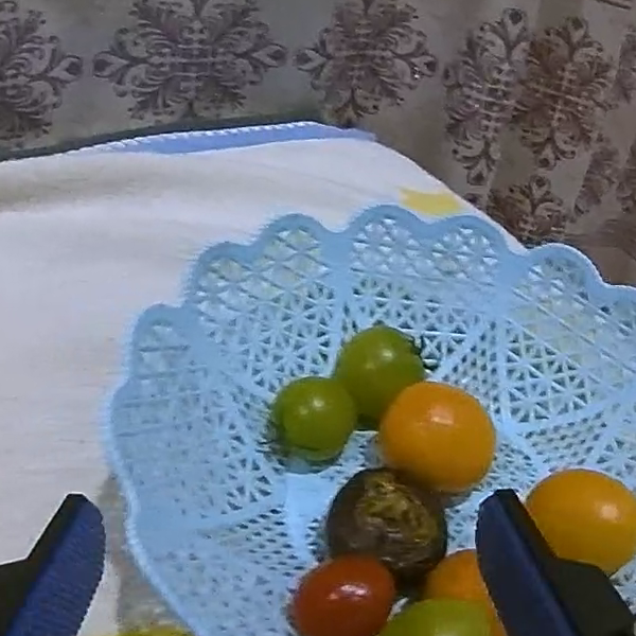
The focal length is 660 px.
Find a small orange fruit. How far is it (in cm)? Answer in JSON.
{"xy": [435, 428], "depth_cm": 20.7}
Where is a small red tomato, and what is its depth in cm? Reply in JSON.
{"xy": [347, 596], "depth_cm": 16.1}
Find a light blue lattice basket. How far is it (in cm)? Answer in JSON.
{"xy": [576, 375], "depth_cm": 25.2}
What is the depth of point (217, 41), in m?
0.45
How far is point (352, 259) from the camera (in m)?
0.27
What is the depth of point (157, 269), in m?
0.30
